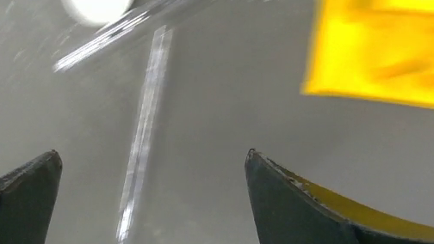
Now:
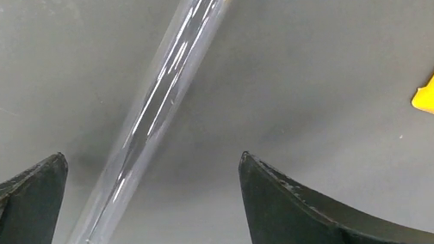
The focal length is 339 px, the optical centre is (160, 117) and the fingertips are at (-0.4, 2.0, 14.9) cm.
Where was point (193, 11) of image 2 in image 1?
[149, 80]
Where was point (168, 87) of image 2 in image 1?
[145, 119]
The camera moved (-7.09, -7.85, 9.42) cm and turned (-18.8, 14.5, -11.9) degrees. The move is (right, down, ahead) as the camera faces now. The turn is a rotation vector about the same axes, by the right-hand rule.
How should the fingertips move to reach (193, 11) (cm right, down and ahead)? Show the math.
Match in image 1: (149, 80)
Lens distortion: small
Corrected for the turn = (149, 80) rotated by (18.8, -14.5, 11.9) degrees = (77, -57)
Parallax in x = 77 - 193 = -116 px
Pixels from centre = 77 - 160 = -83 px
Depth = (focal length * move right - pixels from centre * move ahead) / parallax = (339 * (-7.09) - (-83) * 9.42) / (-116) = (-2403.51 - (-781.86)) / (-116) = -1621.65 / (-116) = 14.0 cm
Right of the camera = (x - centre x) * depth / focal length = (193 - 160) * 14.0 / 339 = 1.4 cm
Down from the camera = (y - centre y) * depth / focal length = (11 - 117) * 14.0 / 339 = -4.4 cm
Offset = (right, down, depth) - fingertips = (1.4, -4.4, 14.0) - (-0.4, 2.0, 14.9) = (1.8, -6.4, -0.9) cm
If I closed now, would that point be between the fingertips? no
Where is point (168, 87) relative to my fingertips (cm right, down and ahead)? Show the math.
Match in image 1: (145, 119)
Lens distortion: small
Corrected for the turn = (145, 119) rotated by (18.8, -14.5, 11.9) degrees = (65, -12)
Parallax in x = 65 - 168 = -103 px
Pixels from centre = 65 - 160 = -95 px
Depth = (focal length * move right - pixels from centre * move ahead) / parallax = (339 * (-7.09) - (-95) * 9.42) / (-103) = (-2403.51 - (-894.9)) / (-103) = -1508.61 / (-103) = 14.6 cm
Right of the camera = (x - centre x) * depth / focal length = (168 - 160) * 14.6 / 339 = 0.3 cm
Down from the camera = (y - centre y) * depth / focal length = (87 - 117) * 14.6 / 339 = -1.3 cm
Offset = (right, down, depth) - fingertips = (0.3, -1.3, 14.6) - (-0.4, 2.0, 14.9) = (0.7, -3.3, -0.3) cm
If I closed now, would that point be between the fingertips? no
